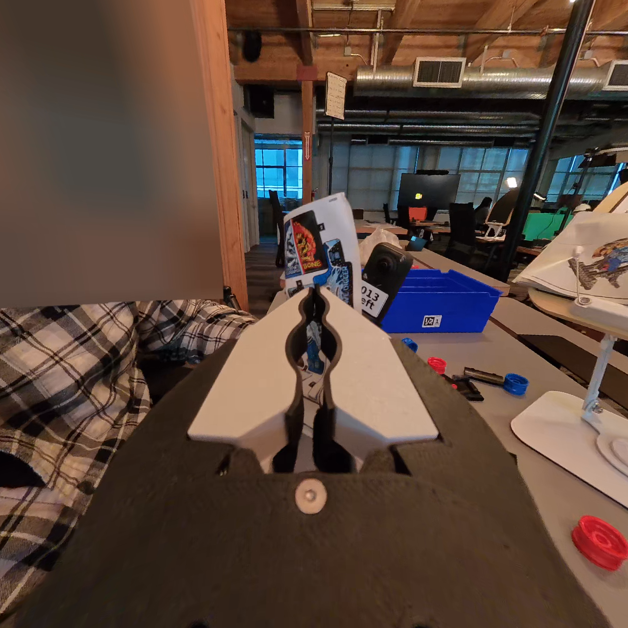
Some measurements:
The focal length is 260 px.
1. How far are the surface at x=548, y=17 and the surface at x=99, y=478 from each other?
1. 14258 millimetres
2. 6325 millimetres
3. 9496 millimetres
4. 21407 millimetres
2
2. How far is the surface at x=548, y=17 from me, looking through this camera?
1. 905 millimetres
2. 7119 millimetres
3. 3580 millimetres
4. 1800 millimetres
3
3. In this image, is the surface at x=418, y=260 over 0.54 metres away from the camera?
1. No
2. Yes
2
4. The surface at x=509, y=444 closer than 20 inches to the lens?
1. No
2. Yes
2
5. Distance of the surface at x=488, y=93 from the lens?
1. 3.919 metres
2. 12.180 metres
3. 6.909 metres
1
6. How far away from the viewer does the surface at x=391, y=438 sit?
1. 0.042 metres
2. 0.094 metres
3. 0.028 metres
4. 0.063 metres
4
